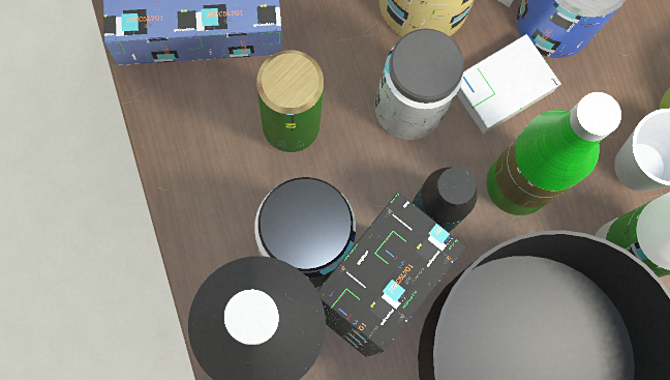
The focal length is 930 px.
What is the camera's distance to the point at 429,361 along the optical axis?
28.99 inches

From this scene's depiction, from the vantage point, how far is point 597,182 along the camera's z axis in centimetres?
86.2

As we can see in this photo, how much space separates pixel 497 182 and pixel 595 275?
0.12m

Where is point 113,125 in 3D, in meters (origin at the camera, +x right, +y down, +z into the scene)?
(-0.427, -0.123, 1.780)

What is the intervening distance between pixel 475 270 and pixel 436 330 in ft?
0.45

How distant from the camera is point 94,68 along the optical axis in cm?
180.1

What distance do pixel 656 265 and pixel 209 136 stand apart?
40.2 centimetres

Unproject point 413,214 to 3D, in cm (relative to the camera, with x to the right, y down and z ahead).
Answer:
(5.6, 1.8, 67.2)

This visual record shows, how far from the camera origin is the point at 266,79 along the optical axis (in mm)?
729

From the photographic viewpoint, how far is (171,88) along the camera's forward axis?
86.3 cm

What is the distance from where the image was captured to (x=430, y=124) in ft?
2.68

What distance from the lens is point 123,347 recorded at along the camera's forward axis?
1699 millimetres

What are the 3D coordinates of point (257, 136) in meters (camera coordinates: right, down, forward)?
(-0.071, -0.050, 0.857)

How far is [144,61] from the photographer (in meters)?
0.86

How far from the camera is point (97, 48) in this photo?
5.937ft

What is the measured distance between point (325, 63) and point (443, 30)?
11.4cm
